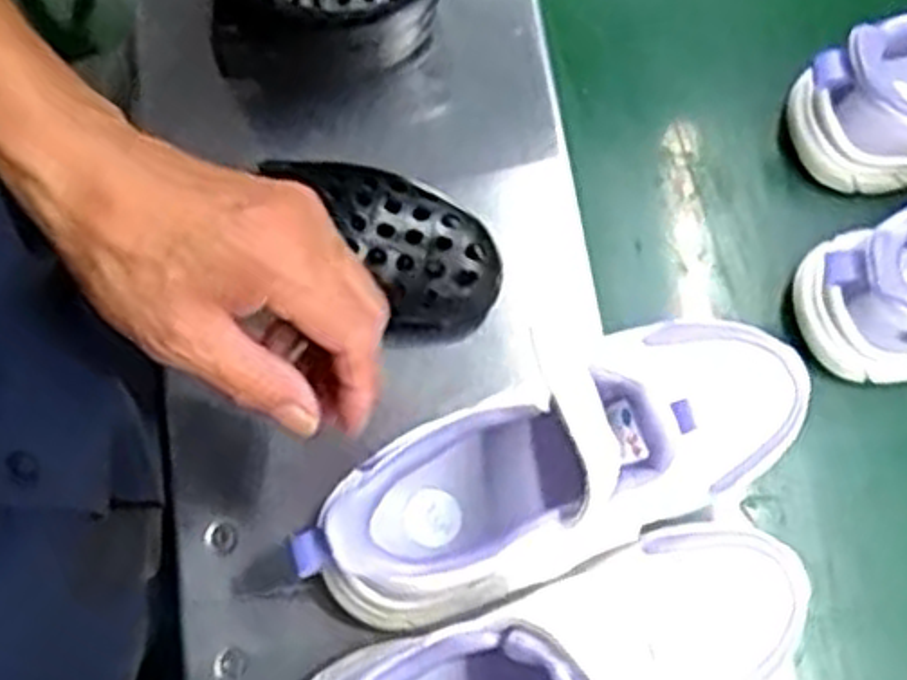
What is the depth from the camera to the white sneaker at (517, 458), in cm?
53.8
